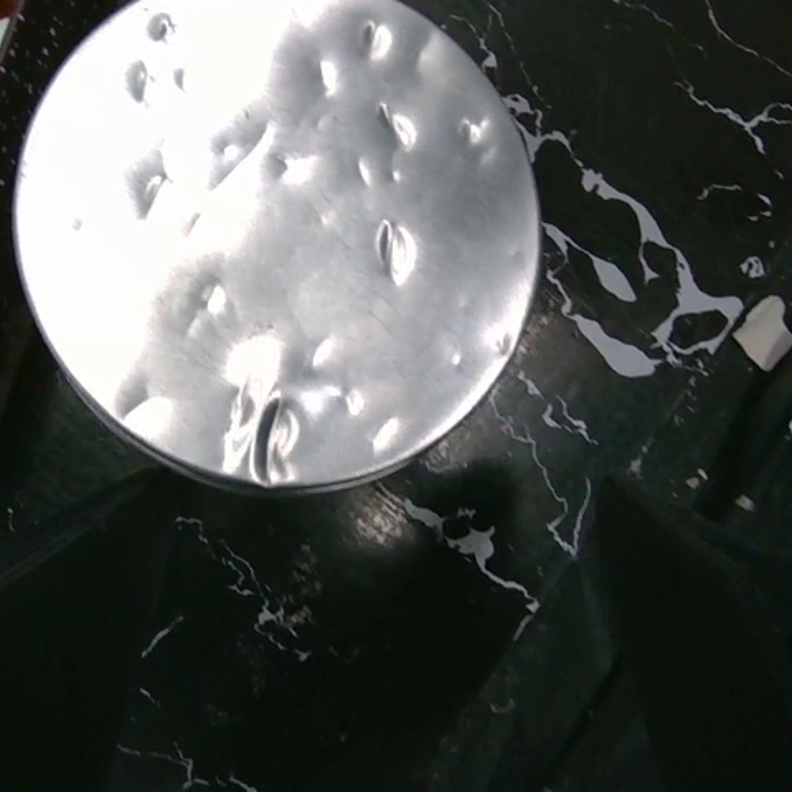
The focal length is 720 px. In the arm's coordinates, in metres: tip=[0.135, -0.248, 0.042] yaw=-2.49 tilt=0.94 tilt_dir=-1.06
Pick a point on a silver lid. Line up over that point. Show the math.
Silver lid: pixel (276, 221)
Where the gripper would land: (362, 480)
Error right in the image ≈ -0.023 m
Error up in the image ≈ 0.044 m
Image right, in the arm's axes = (cos(yaw), sin(yaw)) = (cos(-2.49), sin(-2.49)) = (-0.795, -0.606)
Image up, in the arm's axes = (-sin(yaw), cos(yaw)) = (0.606, -0.795)
Move = error right × image right + error up × image up = -0.023 × (-0.795, -0.606) + 0.044 × (0.606, -0.795) = (0.045, -0.021) m
Target = tip + move = (0.135, -0.248) + (0.045, -0.021) = (0.180, -0.269) m
Length of the move = √(0.045² + (-0.021)²) = 0.050 m
Lined up to begin with (within 0.02 m)? 0.050 ≥ 0.02, so no
